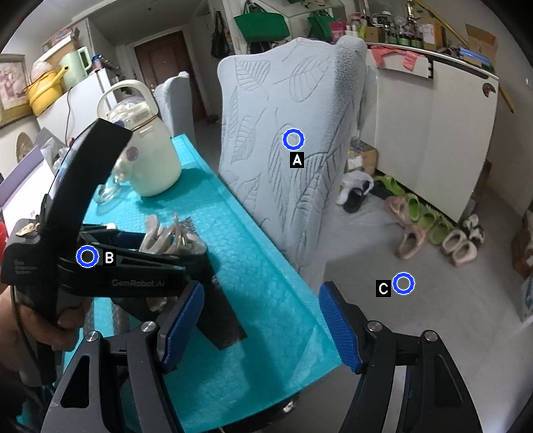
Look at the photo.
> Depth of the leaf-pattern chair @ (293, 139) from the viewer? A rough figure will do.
299 millimetres
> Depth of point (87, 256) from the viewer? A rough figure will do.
82 millimetres
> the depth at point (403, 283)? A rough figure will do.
830 millimetres
